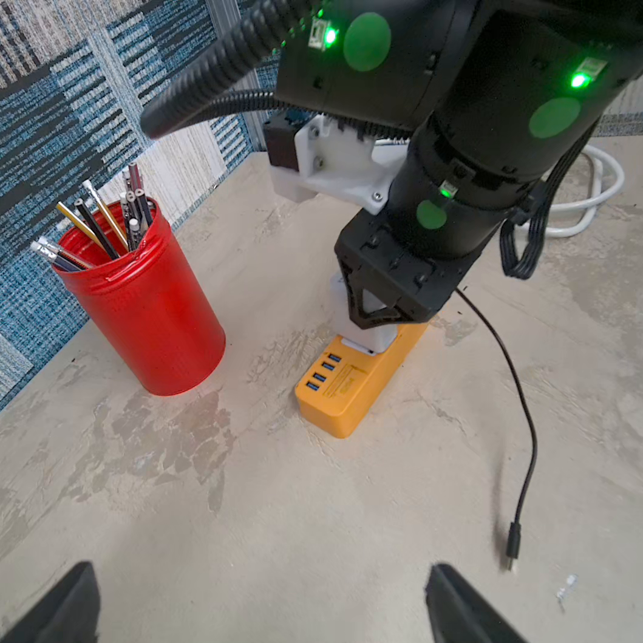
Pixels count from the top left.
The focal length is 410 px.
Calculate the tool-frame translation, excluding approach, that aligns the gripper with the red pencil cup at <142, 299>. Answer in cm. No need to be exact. left: 11 cm, down: 3 cm
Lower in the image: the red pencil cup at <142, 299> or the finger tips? the finger tips
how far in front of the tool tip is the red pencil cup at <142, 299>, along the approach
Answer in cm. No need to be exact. 27 cm
